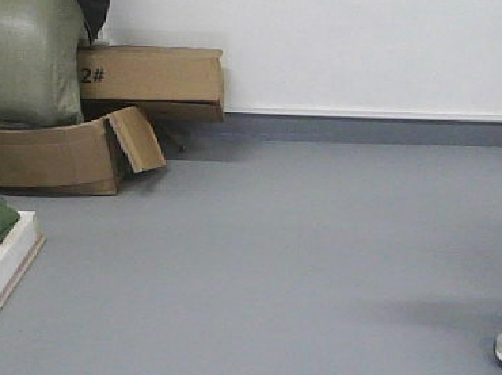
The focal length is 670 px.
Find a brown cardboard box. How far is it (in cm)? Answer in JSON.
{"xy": [175, 83], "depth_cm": 231.5}
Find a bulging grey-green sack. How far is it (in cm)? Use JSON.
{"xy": [18, 19], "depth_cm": 202.8}
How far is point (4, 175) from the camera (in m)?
2.198
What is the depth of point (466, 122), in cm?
262.7
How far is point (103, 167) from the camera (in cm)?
220.0
